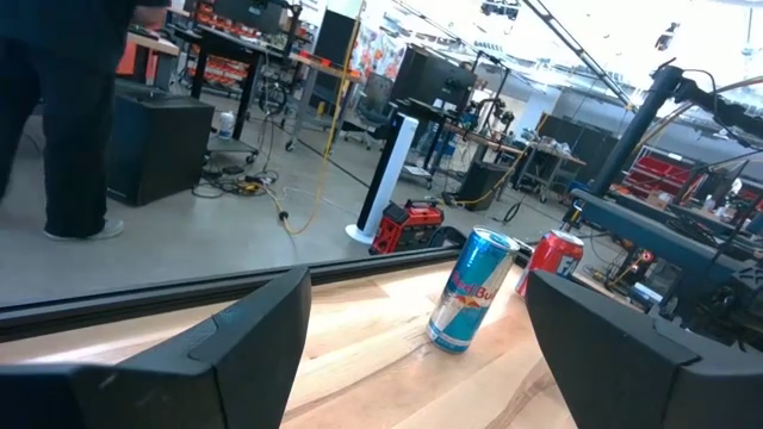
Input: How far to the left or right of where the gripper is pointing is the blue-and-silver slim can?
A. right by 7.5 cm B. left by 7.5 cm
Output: A
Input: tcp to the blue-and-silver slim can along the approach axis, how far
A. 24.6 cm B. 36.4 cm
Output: A
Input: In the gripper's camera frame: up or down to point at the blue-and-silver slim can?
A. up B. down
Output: B
